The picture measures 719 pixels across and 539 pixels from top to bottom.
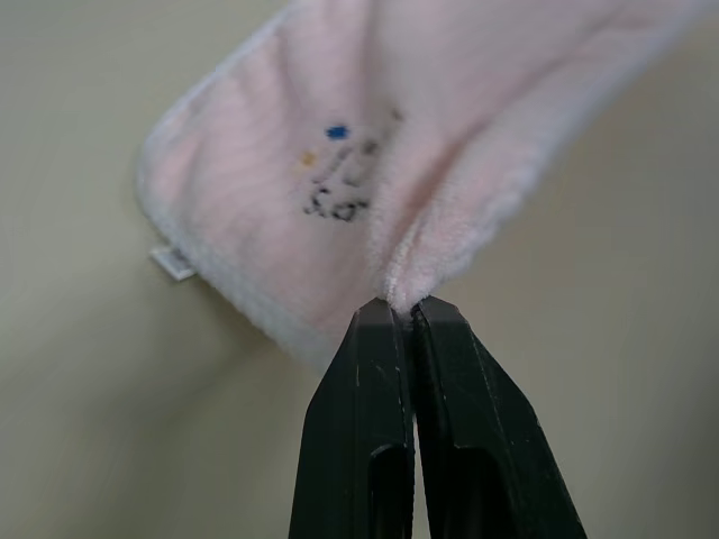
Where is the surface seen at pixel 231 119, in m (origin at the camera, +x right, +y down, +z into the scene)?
(-0.056, -0.067, 0.194)

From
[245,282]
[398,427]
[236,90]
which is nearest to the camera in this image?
[398,427]

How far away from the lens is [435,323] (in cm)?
7.8

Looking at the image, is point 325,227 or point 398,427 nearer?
point 398,427

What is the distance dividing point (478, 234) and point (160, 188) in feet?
0.477

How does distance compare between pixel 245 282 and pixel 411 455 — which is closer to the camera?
pixel 411 455

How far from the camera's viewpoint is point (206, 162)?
0.185 m

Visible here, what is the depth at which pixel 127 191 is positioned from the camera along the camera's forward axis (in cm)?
19.4

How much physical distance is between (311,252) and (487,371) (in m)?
0.089

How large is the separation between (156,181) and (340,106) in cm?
8.4

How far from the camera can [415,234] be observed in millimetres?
93

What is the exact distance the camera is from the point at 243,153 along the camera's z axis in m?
0.184

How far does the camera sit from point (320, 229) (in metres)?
0.154

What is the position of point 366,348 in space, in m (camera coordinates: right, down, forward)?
(0.001, 0.013, 0.073)

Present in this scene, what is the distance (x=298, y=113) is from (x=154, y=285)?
0.304 ft

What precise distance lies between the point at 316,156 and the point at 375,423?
135mm

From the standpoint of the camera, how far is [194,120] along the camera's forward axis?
0.198m

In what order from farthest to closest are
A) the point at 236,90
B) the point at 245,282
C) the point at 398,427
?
the point at 236,90, the point at 245,282, the point at 398,427

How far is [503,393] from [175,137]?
0.184 metres

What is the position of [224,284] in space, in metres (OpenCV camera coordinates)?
(-0.048, 0.005, 0.157)

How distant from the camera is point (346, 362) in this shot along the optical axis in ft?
0.232

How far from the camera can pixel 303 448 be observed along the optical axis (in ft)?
0.200

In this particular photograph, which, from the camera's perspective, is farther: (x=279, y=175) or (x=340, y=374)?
(x=279, y=175)
